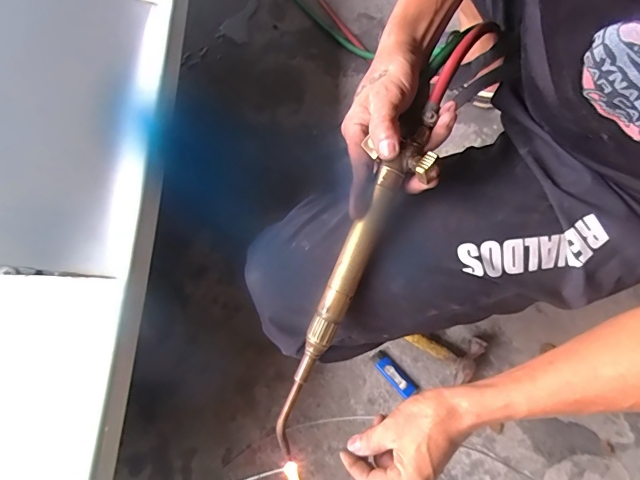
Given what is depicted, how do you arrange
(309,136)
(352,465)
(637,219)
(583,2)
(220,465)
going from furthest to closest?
(309,136) > (220,465) > (352,465) > (637,219) > (583,2)

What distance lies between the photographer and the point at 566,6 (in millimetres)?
272

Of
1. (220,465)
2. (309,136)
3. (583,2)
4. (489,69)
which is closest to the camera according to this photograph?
(583,2)

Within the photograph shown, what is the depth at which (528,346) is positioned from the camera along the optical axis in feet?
2.03

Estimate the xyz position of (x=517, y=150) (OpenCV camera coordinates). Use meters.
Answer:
(0.209, -0.095, 0.427)

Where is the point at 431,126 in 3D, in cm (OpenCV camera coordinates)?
(10.3, -10.4, 37.2)

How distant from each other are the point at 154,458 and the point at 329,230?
1.500 ft

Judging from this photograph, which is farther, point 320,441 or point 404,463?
point 320,441

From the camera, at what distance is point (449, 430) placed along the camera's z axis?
37.2 centimetres

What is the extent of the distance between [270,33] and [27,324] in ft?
2.44

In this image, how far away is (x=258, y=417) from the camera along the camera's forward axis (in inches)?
24.03

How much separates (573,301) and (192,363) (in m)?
0.53

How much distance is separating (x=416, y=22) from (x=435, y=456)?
40.6cm

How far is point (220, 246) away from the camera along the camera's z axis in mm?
731

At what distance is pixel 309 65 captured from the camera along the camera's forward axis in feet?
2.78

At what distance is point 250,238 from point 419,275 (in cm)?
42.4

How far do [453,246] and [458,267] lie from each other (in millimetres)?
22

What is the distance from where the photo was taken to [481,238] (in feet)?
1.24

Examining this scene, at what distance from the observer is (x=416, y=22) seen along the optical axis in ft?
1.27

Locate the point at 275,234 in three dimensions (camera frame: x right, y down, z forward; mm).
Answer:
(-50, -6, 455)

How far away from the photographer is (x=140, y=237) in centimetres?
48.7

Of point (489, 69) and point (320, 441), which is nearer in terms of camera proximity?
point (489, 69)

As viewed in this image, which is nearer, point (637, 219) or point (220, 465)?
point (637, 219)
